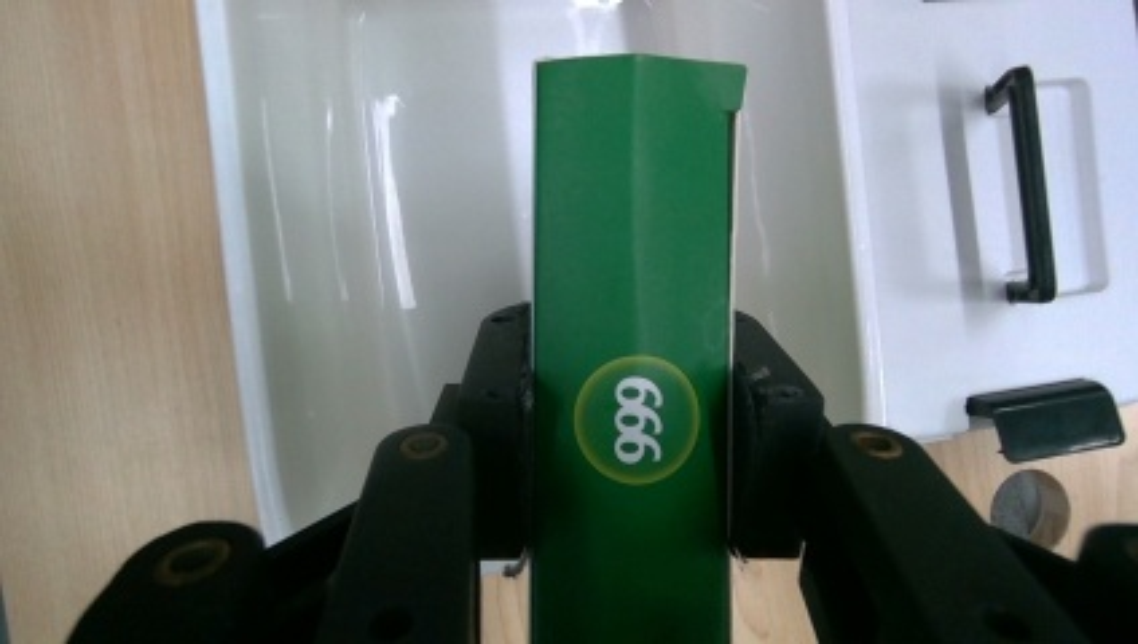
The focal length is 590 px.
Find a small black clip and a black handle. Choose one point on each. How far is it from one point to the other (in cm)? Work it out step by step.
Small black clip: at (1045, 417), depth ≈ 27.9 cm
Black handle: at (1026, 189), depth ≈ 25.2 cm
Offset across the image ≈ 10.8 cm
Depth offset = 27.9 − 25.2 = 2.7 cm
Total distance = √(offset across the image² + depth offset²) = √(10.8² + 2.7²) = 11.1 cm
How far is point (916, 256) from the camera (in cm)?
28.3
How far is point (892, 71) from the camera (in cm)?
28.1
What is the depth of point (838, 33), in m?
0.28
